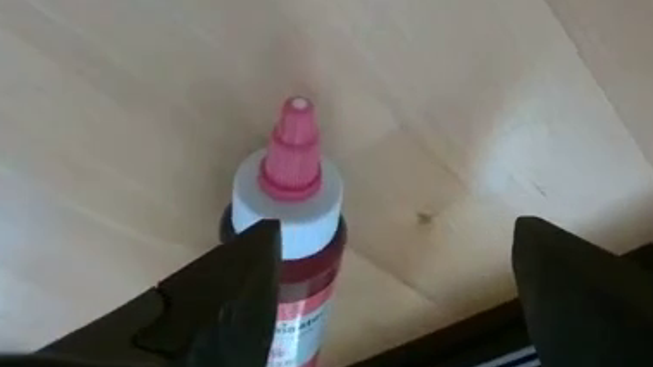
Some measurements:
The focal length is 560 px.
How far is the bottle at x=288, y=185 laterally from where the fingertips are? left by 2.5 centimeters
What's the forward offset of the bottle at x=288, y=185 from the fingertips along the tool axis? 2.4 centimeters
